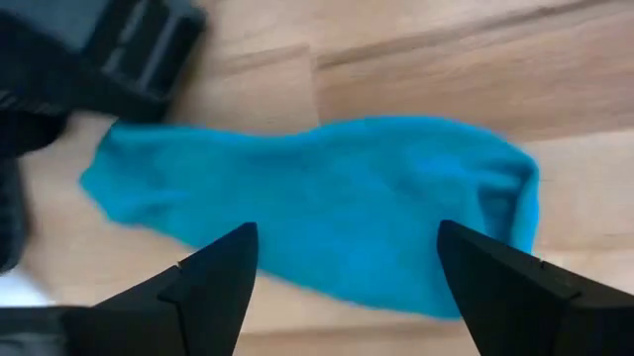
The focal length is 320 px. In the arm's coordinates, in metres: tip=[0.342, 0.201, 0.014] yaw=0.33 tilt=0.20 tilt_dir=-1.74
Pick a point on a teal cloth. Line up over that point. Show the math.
Teal cloth: pixel (327, 214)
Spot straight below the gripper: (353, 214)
Gap right in the picture ≈ -0.009 m
Gap up in the picture ≈ -0.001 m
Picture right, in the arm's axes = (cos(yaw), sin(yaw)) = (cos(0.33), sin(0.33)) = (0.946, 0.324)
Picture up, in the arm's axes = (-sin(yaw), cos(yaw)) = (-0.324, 0.946)
Move = gap right × picture right + gap up × picture up = -0.009 × (0.946, 0.324) + (-0.001) × (-0.324, 0.946) = (-0.008, -0.004) m
New position = tip + move = (0.342, 0.201) + (-0.008, -0.004) = (0.334, 0.197) m
Length of the move = √((-0.008)² + (-0.004)²) = 0.009 m
Lined up before the move (within 0.02 m)? 0.009 < 0.02, so yes
